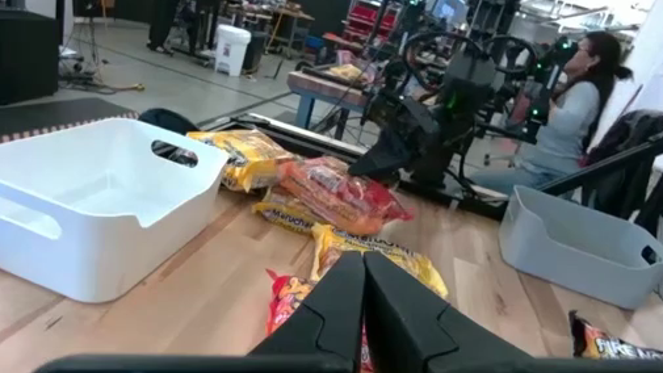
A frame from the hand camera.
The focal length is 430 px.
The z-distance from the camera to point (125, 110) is 3.50 m.
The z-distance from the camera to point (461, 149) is 0.70 m.
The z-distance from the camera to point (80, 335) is 0.28 m.
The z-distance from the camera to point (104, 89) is 3.86 m.
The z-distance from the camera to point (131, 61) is 5.06 m.
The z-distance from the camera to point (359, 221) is 0.49 m.
